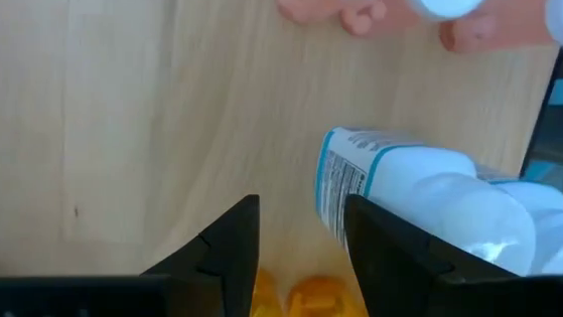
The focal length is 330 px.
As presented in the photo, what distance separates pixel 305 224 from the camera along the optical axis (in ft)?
0.568

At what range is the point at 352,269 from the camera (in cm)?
18.5

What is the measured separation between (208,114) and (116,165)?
7.9 cm

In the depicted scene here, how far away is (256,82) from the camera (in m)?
0.151

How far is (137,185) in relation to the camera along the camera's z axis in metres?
0.194

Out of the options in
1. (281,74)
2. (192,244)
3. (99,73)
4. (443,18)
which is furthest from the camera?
(99,73)

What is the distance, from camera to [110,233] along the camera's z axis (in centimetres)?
19.7

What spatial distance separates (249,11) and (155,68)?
0.070m

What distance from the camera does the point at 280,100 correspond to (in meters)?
0.155

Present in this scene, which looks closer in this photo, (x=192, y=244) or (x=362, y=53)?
(x=192, y=244)

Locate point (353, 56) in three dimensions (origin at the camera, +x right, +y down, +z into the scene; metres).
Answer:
(0.034, -0.049, 0.157)

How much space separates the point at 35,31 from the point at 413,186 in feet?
0.641

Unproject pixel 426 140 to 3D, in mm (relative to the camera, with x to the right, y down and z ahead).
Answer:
(77, -10, 175)

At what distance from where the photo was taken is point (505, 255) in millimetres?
83

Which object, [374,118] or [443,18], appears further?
[374,118]

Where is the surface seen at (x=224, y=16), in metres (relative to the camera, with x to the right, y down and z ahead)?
(-0.025, -0.062, 0.141)

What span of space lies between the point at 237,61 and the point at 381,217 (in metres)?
0.097

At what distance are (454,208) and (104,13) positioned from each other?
18.6 centimetres

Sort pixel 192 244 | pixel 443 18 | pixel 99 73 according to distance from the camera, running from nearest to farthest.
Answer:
pixel 192 244 < pixel 443 18 < pixel 99 73

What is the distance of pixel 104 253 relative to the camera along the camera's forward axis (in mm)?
199

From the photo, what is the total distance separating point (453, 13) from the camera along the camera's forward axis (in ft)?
0.314

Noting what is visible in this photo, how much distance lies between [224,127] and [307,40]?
2.20 inches

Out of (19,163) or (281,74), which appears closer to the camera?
(281,74)
